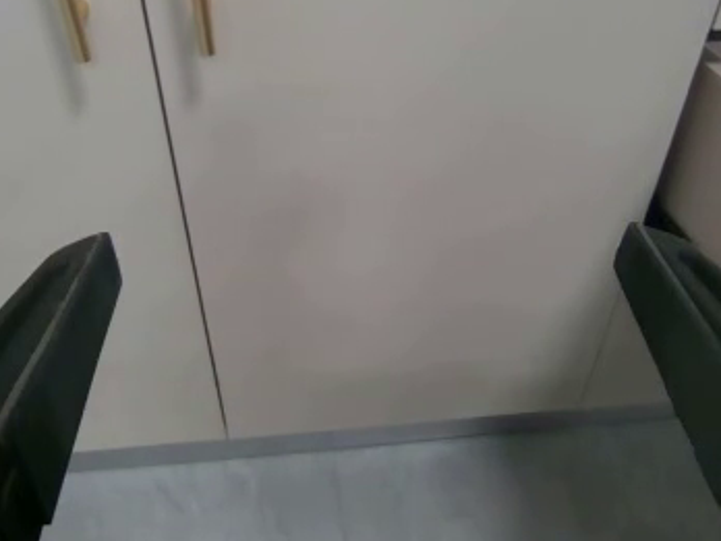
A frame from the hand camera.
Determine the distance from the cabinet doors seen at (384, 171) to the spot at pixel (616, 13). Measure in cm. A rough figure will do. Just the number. 20
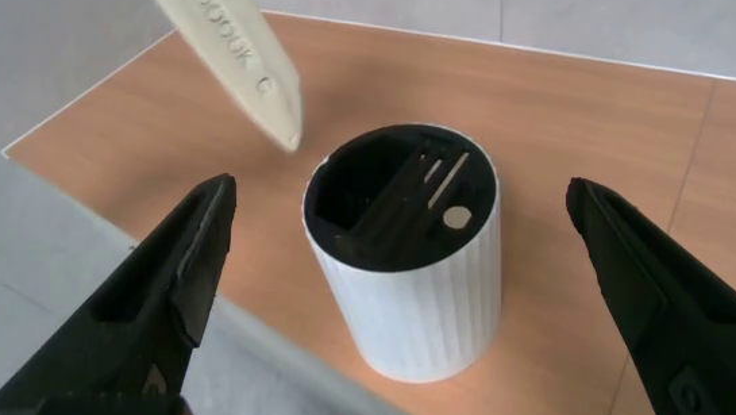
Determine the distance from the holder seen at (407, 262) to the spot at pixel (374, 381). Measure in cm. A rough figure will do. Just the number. 20
